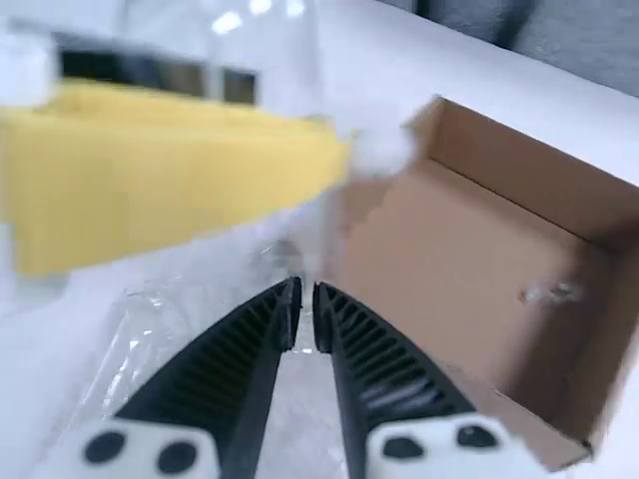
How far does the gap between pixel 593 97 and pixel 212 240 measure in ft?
1.176

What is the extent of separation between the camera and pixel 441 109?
0.991 ft

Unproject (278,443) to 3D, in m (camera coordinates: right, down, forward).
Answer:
(-0.023, 0.094, 0.209)

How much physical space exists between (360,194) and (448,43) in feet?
0.797

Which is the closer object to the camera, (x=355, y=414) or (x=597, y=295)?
(x=355, y=414)

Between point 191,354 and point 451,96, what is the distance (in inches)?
14.18

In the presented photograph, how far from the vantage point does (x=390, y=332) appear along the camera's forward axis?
109 mm

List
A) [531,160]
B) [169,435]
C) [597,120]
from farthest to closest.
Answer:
[597,120] → [531,160] → [169,435]

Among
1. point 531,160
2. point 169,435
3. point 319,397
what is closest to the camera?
point 169,435

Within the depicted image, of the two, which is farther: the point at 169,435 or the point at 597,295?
the point at 597,295

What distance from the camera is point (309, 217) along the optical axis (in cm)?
29.7

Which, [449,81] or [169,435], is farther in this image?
[449,81]

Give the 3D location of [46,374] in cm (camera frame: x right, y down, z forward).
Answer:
(-14.0, 6.7, 22.5)

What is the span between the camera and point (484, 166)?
12.23 inches

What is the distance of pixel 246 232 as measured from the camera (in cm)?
28.6

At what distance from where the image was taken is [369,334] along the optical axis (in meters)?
0.109

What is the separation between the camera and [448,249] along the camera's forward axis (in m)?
0.286

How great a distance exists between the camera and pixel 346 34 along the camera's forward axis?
1.478 ft

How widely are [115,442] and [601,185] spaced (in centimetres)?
28.2

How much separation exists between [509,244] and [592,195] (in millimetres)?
55

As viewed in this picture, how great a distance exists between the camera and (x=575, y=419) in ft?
0.634

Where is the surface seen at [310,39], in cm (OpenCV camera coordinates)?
(-1.8, -19.4, 43.8)
